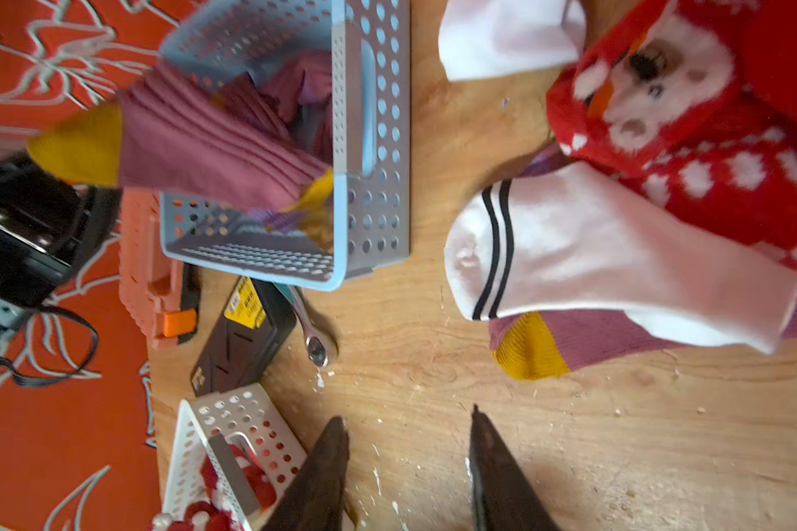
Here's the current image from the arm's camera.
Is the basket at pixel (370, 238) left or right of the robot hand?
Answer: left
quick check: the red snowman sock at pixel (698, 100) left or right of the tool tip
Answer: right
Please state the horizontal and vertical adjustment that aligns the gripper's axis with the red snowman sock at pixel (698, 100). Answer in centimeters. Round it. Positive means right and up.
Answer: [11, 7]
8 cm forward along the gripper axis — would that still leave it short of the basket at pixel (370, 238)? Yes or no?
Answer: yes
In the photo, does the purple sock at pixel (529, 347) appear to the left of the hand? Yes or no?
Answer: no
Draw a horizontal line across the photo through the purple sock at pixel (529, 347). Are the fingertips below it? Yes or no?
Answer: yes
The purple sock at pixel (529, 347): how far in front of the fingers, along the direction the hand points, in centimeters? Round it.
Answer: 10
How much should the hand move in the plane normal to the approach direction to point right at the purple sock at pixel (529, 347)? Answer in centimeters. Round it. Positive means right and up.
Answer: [7, -6]
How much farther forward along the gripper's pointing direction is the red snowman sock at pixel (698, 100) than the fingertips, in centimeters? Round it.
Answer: 8
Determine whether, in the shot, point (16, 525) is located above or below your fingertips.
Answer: below
